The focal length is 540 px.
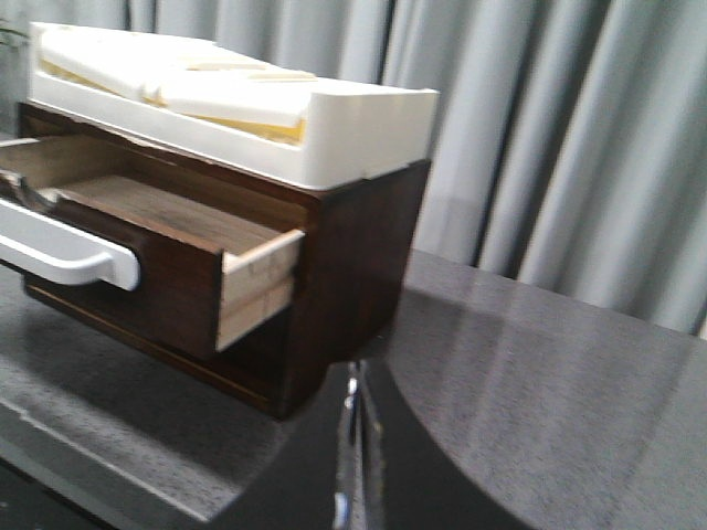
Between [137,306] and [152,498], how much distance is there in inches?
5.58

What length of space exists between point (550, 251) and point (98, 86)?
2.167 feet

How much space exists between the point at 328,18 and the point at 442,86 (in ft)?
0.722

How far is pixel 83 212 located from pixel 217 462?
0.698 feet

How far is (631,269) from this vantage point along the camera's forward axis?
815mm

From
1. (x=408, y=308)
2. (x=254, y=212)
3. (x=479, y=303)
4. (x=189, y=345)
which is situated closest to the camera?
(x=189, y=345)

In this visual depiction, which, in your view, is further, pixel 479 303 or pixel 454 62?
pixel 454 62

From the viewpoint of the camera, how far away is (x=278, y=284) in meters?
0.407

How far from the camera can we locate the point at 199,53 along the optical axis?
597mm

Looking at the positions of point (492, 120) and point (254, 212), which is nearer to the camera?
point (254, 212)

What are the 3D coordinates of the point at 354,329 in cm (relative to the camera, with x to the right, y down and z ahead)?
(-0.4, 7.9, 56.1)

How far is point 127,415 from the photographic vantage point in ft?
1.489

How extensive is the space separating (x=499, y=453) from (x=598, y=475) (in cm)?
8.8

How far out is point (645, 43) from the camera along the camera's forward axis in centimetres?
75.2

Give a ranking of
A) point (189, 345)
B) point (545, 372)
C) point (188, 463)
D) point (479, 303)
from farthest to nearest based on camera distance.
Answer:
1. point (479, 303)
2. point (545, 372)
3. point (188, 463)
4. point (189, 345)

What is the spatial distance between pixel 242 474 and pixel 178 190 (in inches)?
12.01

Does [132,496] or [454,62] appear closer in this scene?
[132,496]

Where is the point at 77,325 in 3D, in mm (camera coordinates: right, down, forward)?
(-288, 74, 561)

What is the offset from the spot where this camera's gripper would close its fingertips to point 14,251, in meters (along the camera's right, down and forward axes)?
(-0.221, -0.033, 0.234)

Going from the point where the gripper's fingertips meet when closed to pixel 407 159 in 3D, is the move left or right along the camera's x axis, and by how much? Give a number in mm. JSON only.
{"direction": "right", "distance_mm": 49}

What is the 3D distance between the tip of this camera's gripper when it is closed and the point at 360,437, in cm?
2.2

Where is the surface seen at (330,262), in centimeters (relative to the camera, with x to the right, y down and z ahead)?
(-2.2, 0.7, 44.8)

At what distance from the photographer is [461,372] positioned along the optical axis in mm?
599

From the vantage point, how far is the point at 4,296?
588 mm

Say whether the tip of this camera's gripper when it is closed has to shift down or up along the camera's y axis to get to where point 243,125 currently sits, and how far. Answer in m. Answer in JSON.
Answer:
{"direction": "up", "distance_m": 0.133}

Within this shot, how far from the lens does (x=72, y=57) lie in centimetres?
48.9

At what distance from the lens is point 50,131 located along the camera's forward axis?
534 millimetres
